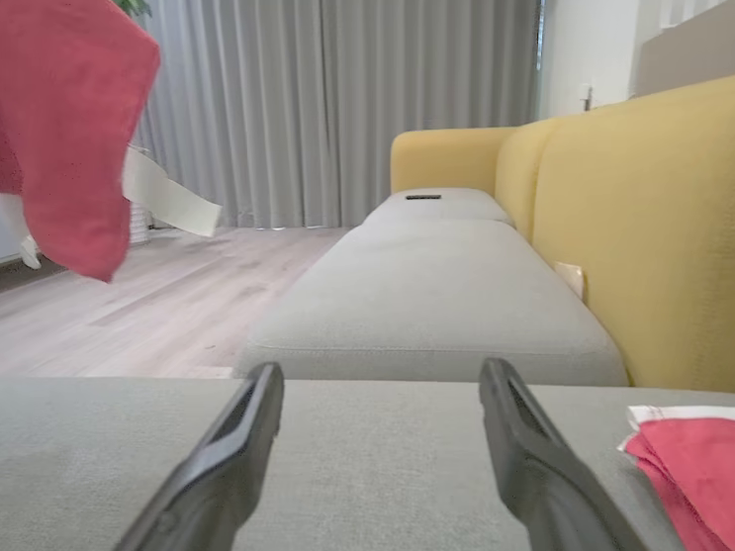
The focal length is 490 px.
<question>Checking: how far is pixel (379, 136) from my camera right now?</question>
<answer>approximately 3.85 m</answer>
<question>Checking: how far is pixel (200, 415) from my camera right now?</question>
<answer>approximately 0.41 m</answer>
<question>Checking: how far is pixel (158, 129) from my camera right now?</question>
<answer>approximately 4.09 m</answer>
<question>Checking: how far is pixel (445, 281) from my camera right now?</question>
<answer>approximately 0.85 m</answer>
